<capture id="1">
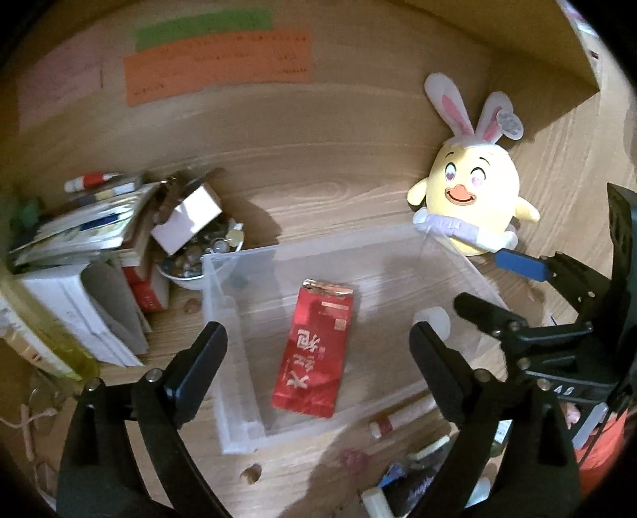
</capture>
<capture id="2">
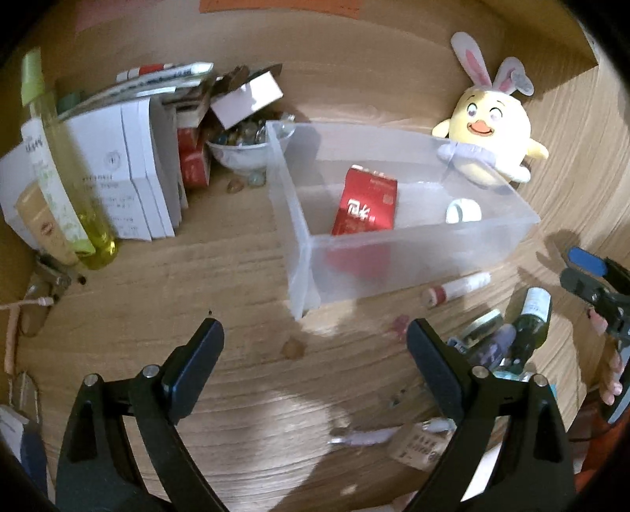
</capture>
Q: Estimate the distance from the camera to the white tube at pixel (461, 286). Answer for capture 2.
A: 0.181 m.
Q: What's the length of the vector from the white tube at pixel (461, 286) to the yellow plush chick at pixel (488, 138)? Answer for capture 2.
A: 0.259 m.
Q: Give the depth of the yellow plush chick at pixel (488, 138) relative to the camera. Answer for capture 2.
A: 0.264 m.
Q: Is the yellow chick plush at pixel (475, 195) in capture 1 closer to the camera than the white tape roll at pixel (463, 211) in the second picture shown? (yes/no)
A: No.
